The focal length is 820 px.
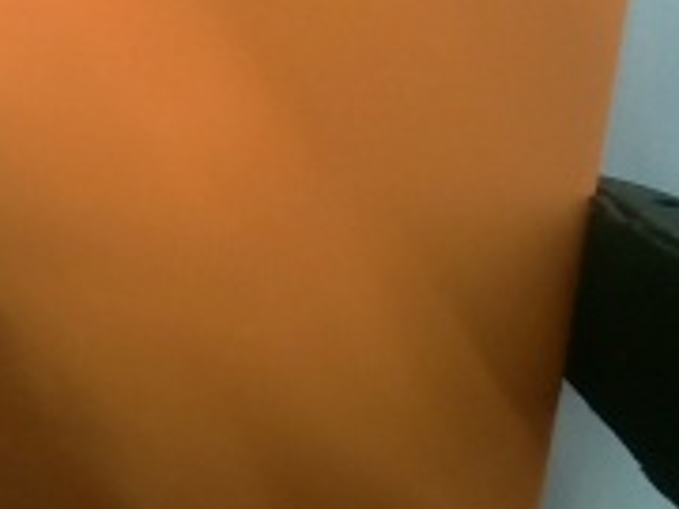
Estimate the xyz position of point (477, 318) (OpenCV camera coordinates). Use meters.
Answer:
(0.013, 0.006, 0.085)

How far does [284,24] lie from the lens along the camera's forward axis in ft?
0.25

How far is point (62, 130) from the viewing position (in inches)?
2.89

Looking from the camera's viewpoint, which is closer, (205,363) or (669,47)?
(205,363)

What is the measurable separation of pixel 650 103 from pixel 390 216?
0.133ft

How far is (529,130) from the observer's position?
0.271ft

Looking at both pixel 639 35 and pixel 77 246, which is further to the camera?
pixel 639 35

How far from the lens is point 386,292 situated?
83 millimetres

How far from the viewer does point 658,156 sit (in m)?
0.10

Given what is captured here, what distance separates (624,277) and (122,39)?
0.05m

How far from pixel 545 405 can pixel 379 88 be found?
1.42 inches

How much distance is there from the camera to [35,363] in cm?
7.7

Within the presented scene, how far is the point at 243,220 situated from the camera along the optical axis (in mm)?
78

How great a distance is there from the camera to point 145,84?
0.07 meters

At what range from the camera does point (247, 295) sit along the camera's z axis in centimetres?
8.0

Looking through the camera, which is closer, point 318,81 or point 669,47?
point 318,81

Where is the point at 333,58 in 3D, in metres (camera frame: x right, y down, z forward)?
(-0.001, -0.018, 0.077)

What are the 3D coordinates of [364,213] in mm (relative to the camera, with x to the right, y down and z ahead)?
(2, -4, 81)

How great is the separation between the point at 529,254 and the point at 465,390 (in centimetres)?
1.5
